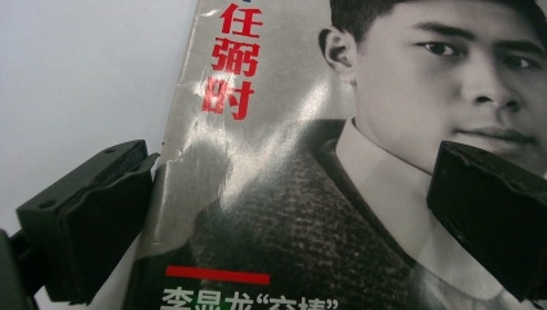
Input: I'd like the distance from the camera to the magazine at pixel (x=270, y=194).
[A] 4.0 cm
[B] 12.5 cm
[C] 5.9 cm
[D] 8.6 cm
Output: [D]
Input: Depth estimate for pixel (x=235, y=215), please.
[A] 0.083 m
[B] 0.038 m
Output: [A]
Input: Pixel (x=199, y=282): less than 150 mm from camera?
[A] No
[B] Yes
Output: [B]
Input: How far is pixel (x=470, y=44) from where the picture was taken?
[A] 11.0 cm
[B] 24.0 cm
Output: [A]
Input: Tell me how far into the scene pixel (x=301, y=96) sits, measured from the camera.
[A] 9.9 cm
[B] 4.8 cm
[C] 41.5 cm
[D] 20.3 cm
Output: [A]
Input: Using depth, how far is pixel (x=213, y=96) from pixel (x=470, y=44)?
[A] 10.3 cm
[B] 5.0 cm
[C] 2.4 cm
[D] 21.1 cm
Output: [A]
